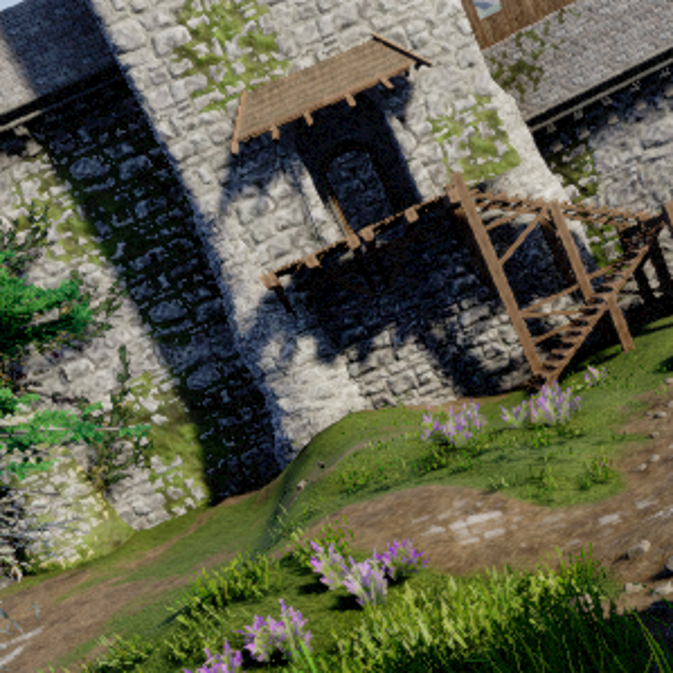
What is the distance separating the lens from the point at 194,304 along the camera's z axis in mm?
26920

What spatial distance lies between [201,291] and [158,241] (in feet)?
6.70

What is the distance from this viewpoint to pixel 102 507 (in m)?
26.8

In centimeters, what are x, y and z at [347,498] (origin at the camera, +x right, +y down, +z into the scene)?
(24, 334, 1460)

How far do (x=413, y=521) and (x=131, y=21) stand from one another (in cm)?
1830

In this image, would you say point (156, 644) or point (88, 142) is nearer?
point (156, 644)

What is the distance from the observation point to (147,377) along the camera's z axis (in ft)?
88.7

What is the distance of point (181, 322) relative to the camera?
27.0 meters

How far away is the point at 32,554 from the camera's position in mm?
26009

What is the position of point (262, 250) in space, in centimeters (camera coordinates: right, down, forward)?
(-205, -238, 2377)

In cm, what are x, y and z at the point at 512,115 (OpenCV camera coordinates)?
(569, -679, 2379)

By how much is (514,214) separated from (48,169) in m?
15.4

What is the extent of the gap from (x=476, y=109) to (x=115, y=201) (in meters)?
12.2

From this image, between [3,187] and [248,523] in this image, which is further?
[3,187]

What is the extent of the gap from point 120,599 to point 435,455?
34.1 feet

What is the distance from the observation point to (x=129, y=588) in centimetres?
2062

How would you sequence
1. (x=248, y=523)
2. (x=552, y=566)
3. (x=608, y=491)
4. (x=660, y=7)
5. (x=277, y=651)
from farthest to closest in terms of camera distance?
(x=660, y=7) > (x=248, y=523) > (x=608, y=491) > (x=277, y=651) > (x=552, y=566)

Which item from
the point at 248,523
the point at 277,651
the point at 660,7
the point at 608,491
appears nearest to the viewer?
the point at 277,651

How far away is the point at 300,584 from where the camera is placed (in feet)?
34.7

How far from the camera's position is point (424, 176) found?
23.3m

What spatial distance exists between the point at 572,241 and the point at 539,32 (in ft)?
25.8

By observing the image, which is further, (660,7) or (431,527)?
(660,7)

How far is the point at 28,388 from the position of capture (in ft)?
89.4
